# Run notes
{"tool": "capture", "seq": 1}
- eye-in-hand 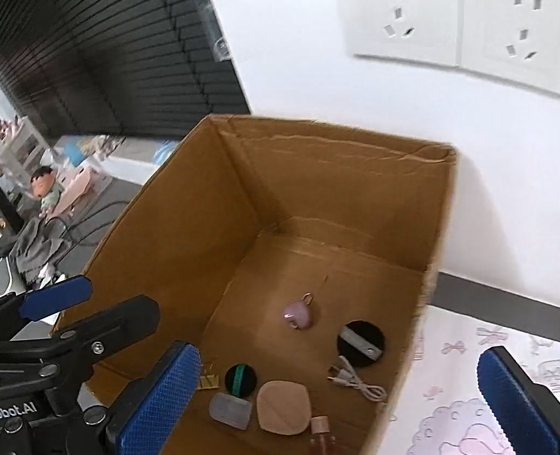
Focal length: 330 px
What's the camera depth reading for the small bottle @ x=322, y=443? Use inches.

approximately 11.9 inches

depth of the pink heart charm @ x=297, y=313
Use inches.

approximately 15.7 inches

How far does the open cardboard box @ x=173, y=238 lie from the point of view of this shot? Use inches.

approximately 14.6 inches

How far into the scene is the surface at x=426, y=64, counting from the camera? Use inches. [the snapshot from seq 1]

approximately 8.3 inches

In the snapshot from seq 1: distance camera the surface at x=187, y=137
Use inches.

approximately 14.0 inches

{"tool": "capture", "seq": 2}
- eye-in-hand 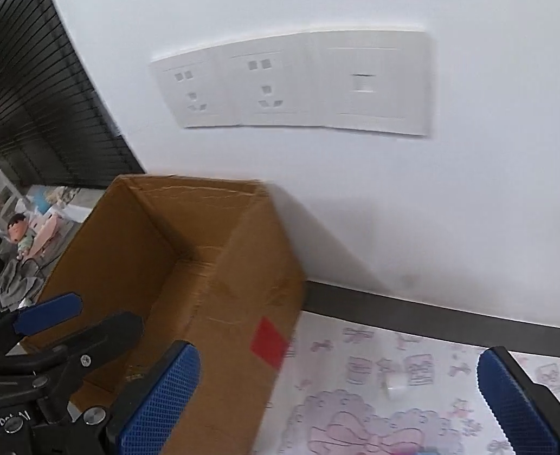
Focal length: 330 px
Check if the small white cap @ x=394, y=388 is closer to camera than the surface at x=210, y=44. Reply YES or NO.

NO

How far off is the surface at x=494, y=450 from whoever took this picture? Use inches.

approximately 10.8 inches

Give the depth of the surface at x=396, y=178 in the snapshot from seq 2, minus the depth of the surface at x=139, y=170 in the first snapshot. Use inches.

-14.5 inches

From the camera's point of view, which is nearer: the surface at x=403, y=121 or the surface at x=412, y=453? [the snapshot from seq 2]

the surface at x=403, y=121

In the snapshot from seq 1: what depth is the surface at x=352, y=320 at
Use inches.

approximately 15.3 inches

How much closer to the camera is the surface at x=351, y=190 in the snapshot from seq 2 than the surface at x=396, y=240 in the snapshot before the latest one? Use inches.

2.0 inches

